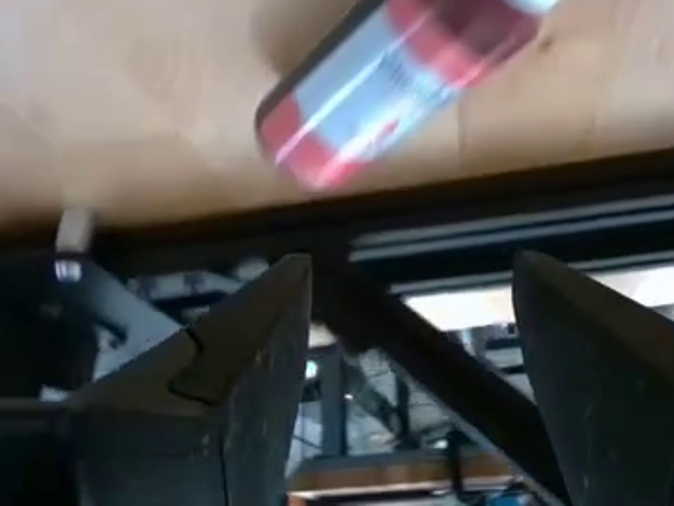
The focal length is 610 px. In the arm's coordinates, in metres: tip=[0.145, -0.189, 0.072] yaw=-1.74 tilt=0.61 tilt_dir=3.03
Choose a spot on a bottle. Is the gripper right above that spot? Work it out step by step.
Bottle: pixel (443, 19)
Where the gripper would land: (399, 77)
Gap right in the image ~ 0.009 m
Gap up in the image ~ 0.015 m
Image right, in the arm's axes = (cos(yaw), sin(yaw)) = (cos(-1.74), sin(-1.74)) = (-0.168, -0.986)
Image up, in the arm's axes = (-sin(yaw), cos(yaw)) = (0.986, -0.168)
Move = gap right * image right + gap up * image up = 0.009 * (-0.168, -0.986) + 0.015 * (0.986, -0.168) = (0.013, -0.011) m
New position = tip + move = (0.145, -0.189) + (0.013, -0.011) = (0.158, -0.200) m
Length of the move = sqrt(0.013**2 + (-0.011)**2) = 0.017 m
Lined up (within 0.02 m)? 0.017 < 0.02, so yes
